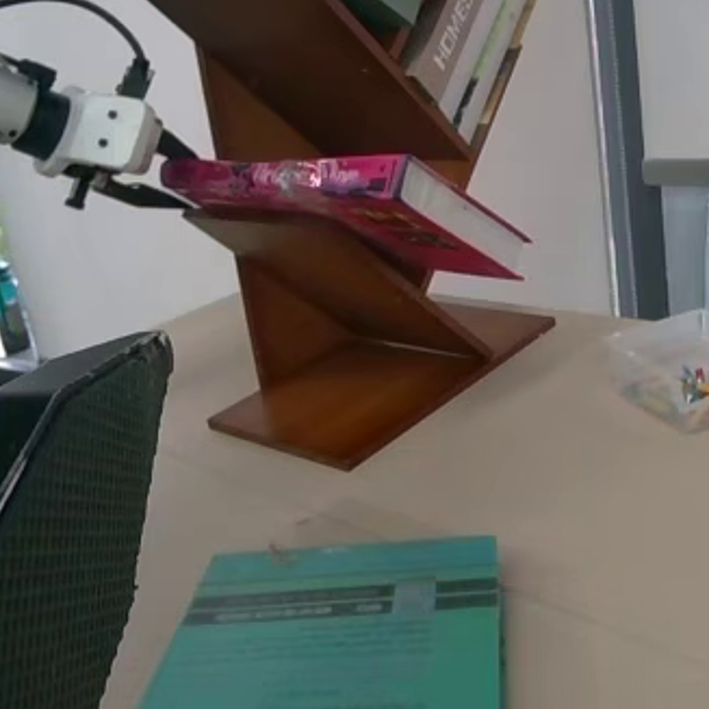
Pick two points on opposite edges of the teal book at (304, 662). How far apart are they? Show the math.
Physical size ≈ 16.0 cm
Endpoints: (163, 662), (501, 662)
Size in the image = 501 - 163 = 338 px
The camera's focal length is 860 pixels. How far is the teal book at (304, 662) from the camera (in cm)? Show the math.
Depth = focal length × physical size / size in the image = 860 × 16.0 / 338 = 40.7 cm
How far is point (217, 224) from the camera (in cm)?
64.7
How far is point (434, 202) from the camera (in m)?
0.531
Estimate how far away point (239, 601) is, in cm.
44.6
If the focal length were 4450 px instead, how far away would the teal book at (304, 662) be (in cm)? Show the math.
Depth = focal length × physical size / size in the image = 4450 × 16.0 / 338 = 210.7 cm
